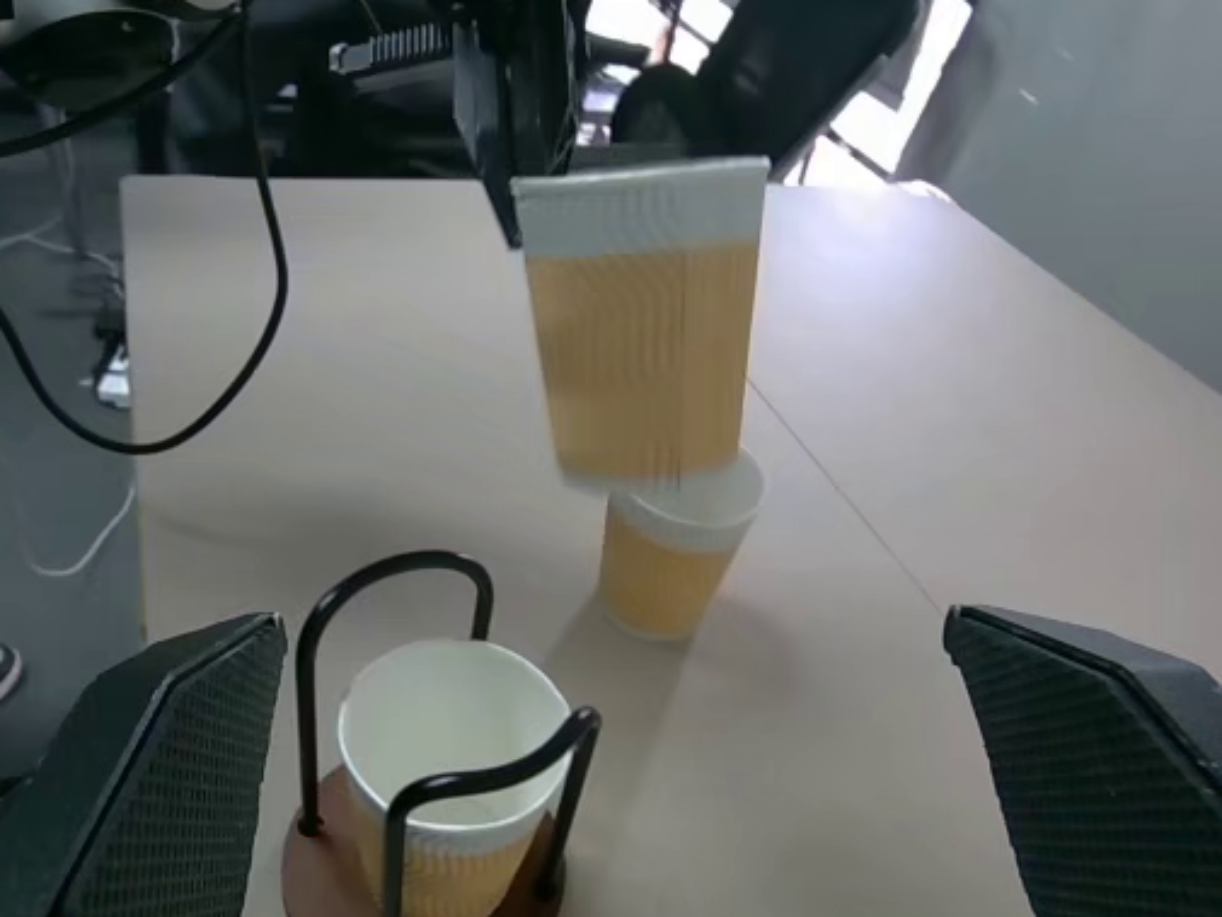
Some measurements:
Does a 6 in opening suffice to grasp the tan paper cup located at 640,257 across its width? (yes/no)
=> Yes.
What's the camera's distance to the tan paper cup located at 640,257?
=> ~0.260 m.
